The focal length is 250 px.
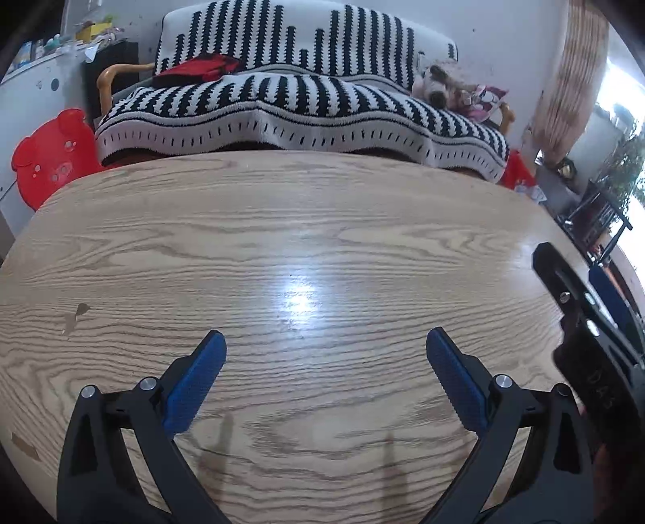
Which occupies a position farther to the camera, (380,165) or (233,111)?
(233,111)

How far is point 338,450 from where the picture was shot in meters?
0.126

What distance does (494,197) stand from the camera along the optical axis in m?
0.409

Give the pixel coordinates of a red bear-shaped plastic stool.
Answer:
(53, 157)

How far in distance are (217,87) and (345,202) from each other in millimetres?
667

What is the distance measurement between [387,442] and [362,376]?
0.176ft

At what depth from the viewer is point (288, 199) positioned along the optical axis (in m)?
0.286

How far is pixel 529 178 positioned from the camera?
1.537 meters

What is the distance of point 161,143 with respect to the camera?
0.601 metres

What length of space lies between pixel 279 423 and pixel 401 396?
88 mm

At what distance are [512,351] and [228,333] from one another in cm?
26.7

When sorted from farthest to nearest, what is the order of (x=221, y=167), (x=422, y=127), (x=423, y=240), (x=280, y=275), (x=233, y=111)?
1. (x=422, y=127)
2. (x=233, y=111)
3. (x=221, y=167)
4. (x=423, y=240)
5. (x=280, y=275)

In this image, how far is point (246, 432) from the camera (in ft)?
0.414

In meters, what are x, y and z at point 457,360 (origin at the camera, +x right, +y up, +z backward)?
(0.051, -0.038, -0.080)

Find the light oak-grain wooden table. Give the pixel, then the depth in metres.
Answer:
(282, 250), 0.232 metres

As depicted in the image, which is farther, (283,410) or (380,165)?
(380,165)

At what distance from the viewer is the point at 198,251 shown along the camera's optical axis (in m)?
0.215

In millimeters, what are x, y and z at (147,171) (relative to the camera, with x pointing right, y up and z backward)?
(-277, 143, -300)

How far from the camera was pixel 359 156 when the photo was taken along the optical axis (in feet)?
1.292
